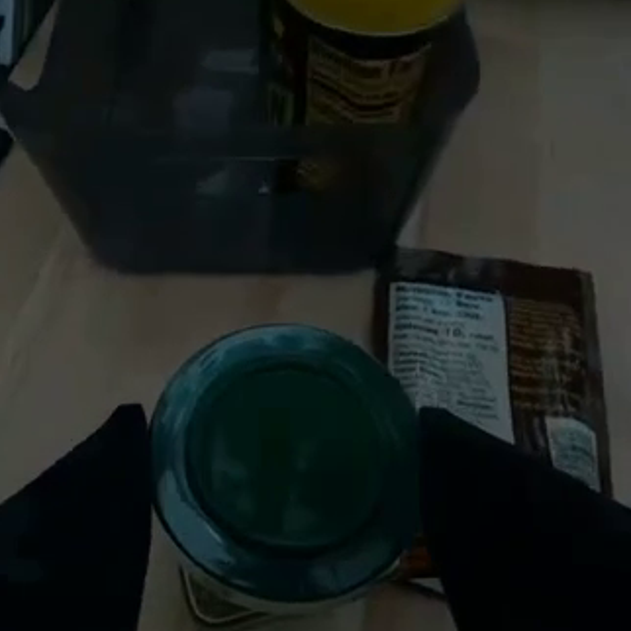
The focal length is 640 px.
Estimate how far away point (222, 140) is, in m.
0.181
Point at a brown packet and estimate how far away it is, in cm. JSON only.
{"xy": [492, 385], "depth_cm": 20.4}
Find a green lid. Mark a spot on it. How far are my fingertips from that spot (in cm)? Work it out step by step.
Where the fingertips would meet: at (294, 432), depth ~ 10.9 cm
Green lid: at (285, 461), depth ~ 10.0 cm
Ahead = object depth - fingertip depth = 10.0 - 10.9 = -0.9 cm
Right of the fingertips ~ -0.2 cm
Down from the fingertips ~ 0.3 cm
Straight-line distance = sqrt(ahead**2 + right**2 + down**2) = sqrt((-0.9)**2 + (-0.2)**2 + 0.3**2) = 1.0 cm
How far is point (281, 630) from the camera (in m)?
0.183
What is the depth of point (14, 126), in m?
0.184
